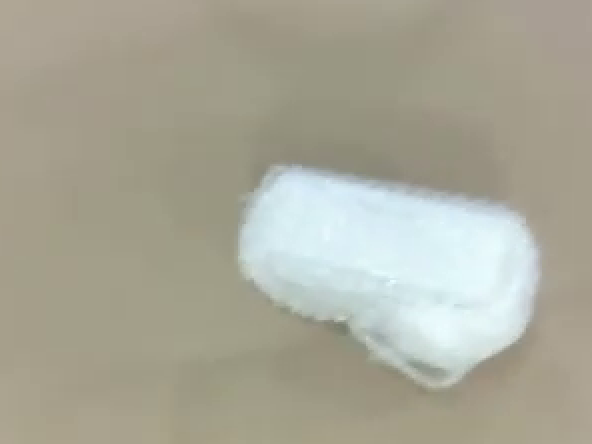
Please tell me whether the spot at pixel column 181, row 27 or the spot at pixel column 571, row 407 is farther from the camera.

The farther one is the spot at pixel column 181, row 27.

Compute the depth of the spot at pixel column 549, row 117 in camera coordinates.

Depth: 453 millimeters.

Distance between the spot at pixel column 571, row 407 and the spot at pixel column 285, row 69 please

Roughly 284 millimeters.

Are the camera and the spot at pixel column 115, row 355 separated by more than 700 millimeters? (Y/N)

N

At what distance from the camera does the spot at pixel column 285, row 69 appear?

488 millimeters.

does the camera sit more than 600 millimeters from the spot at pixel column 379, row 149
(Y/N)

N

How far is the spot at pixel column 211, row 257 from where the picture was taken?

460 millimeters.

